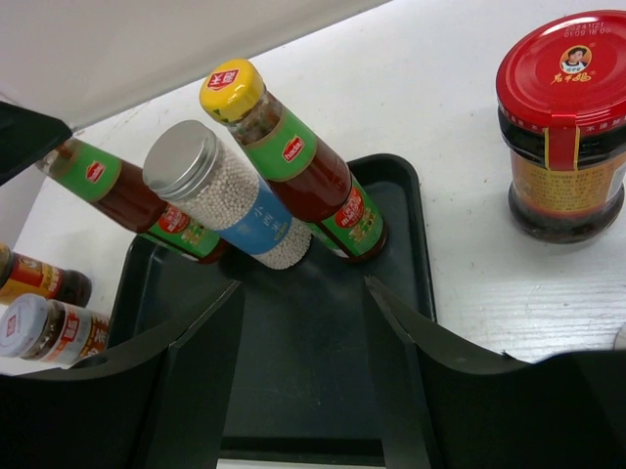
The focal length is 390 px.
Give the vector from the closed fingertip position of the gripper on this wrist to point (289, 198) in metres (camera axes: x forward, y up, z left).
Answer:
(0.096, 0.044, 0.011)

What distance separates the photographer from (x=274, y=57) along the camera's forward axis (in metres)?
0.524

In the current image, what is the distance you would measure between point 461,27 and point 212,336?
0.412 metres

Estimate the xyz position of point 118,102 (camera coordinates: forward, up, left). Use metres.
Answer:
(0.711, 0.254, 0.365)

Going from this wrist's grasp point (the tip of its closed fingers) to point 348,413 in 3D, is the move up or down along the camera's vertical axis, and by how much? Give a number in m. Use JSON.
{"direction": "down", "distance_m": 0.110}

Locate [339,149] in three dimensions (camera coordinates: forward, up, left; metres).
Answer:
(0.396, 0.092, -0.026)

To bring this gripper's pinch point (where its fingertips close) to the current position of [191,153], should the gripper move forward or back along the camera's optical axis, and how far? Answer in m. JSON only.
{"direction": "forward", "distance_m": 0.100}

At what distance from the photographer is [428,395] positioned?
66 mm

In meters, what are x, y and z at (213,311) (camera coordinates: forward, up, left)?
(0.110, -0.021, 0.029)

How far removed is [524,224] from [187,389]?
248mm

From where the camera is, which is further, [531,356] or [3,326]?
[3,326]

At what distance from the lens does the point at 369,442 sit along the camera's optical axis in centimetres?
26.4

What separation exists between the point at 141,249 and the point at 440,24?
0.421 metres

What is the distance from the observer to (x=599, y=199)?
0.214m

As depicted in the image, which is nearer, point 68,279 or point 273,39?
point 68,279

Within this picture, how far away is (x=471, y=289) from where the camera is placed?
0.279m

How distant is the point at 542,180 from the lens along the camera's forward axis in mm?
205

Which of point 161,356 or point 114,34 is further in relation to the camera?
point 114,34

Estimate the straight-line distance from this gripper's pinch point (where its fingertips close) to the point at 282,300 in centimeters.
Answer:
20.7

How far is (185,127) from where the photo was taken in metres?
0.267

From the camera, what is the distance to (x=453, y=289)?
11.22 inches

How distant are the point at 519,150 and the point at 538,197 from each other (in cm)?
4.8

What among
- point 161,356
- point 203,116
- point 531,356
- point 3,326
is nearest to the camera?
point 161,356

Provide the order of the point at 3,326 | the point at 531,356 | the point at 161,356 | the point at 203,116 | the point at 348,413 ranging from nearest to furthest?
the point at 161,356 → the point at 531,356 → the point at 348,413 → the point at 3,326 → the point at 203,116

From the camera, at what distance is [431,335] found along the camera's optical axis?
8.8 cm

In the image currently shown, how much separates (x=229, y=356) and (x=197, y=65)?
607 mm

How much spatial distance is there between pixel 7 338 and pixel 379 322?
406 mm
